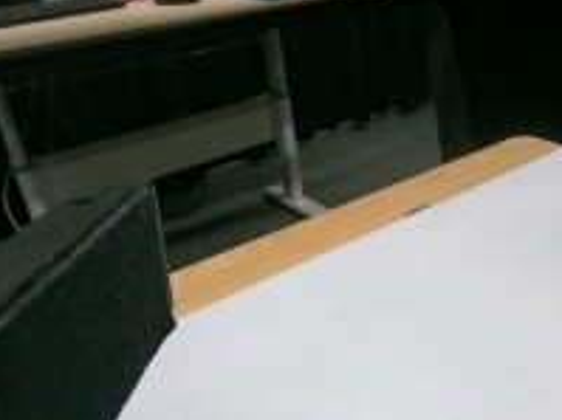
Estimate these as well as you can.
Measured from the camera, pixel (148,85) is 221.6 centimeters away.
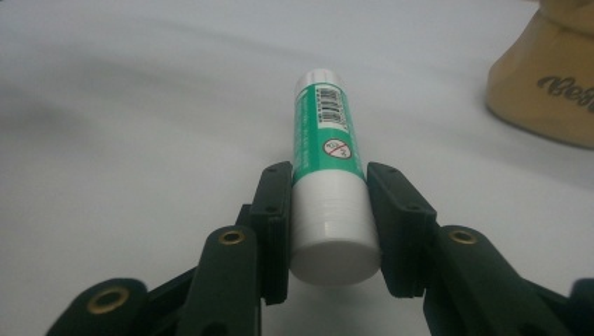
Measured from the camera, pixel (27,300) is 11.4 centimeters away.
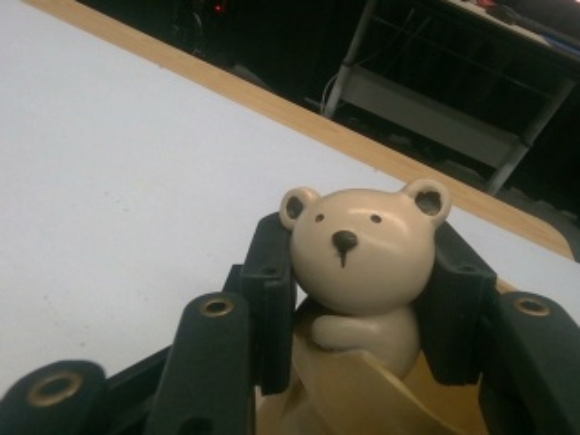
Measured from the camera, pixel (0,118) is 22.6 centimeters away.
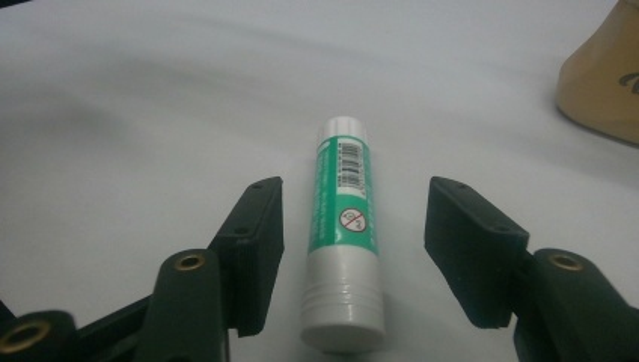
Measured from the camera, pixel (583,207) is 14.7 centimeters away.
